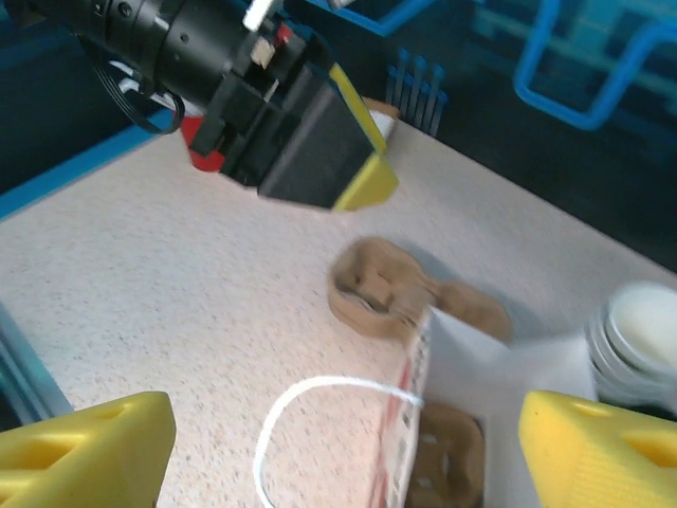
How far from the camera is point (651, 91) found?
49.7 cm

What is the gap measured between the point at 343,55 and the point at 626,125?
0.516 metres

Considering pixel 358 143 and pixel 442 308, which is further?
pixel 442 308

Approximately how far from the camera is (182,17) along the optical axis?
183 millimetres

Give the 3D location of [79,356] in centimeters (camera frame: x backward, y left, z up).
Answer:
(-53.0, 33.6, -12.6)

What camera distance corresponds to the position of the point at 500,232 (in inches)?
25.61

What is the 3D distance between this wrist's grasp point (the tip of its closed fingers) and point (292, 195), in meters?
0.122

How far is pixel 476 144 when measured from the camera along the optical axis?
719 mm

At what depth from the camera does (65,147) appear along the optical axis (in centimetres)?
73.7

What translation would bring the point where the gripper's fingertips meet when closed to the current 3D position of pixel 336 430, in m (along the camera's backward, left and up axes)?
(-0.389, 0.005, -0.166)

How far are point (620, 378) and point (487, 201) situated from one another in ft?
1.224

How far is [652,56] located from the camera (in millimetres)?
478

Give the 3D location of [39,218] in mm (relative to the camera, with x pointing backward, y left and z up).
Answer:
(-660, 484, 64)

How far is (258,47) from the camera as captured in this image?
0.170 metres

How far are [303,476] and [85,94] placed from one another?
0.709 meters

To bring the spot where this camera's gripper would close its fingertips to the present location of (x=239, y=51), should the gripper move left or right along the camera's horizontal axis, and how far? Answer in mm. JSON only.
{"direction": "left", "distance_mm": 44}

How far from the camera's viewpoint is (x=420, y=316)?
46.7 cm

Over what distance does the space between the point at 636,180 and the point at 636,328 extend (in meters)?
0.297

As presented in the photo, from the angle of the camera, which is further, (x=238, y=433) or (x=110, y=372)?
(x=110, y=372)

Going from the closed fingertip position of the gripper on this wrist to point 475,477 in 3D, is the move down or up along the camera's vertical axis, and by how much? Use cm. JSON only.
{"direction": "down", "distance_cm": 18.9}

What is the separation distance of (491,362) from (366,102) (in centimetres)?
57.8

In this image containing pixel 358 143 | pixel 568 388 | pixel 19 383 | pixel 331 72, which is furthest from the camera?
pixel 19 383

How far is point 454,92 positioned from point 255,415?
22.95 inches

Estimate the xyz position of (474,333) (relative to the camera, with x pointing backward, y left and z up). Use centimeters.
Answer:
(-27.5, -8.9, -5.0)

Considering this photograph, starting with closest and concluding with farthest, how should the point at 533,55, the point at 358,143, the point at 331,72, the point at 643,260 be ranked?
the point at 358,143 < the point at 331,72 < the point at 533,55 < the point at 643,260

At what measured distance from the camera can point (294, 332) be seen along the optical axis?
55.2cm

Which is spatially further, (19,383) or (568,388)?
(19,383)
